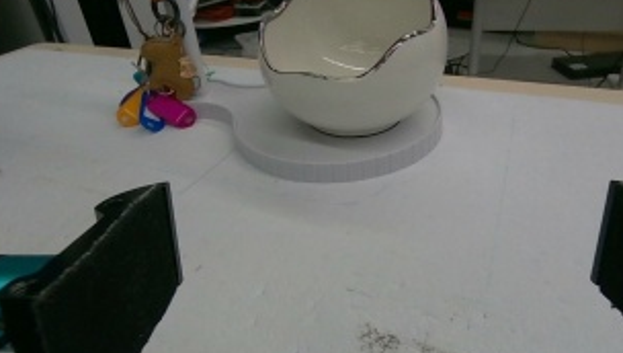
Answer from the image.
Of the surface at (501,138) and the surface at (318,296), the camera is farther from the surface at (501,138).
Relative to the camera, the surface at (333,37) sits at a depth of 36 cm.
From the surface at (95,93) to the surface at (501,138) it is 41 cm.
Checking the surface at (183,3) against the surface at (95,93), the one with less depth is the surface at (183,3).
